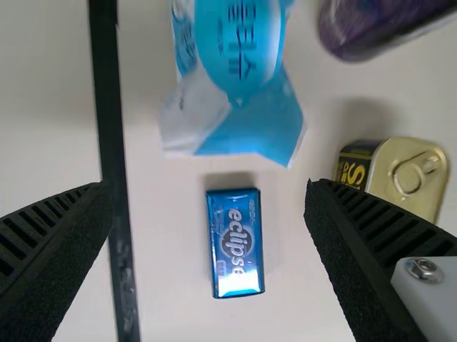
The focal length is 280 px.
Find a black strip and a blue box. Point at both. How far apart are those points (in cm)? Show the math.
Black strip: pixel (102, 10), depth ~ 19.1 cm
Blue box: pixel (233, 209), depth ~ 19.9 cm
Difference in the image plane ~ 16.6 cm
Depth difference = 19.9 - 19.1 = 0.8 cm
Straight-line distance = sqrt(difference in the image plane**2 + depth difference**2) = sqrt(16.6**2 + 0.8**2) = 16.6 cm
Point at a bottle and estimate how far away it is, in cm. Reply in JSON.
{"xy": [358, 28], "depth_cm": 17.4}
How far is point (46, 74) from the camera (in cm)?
19.1
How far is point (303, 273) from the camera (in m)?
0.231
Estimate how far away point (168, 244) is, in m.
0.216
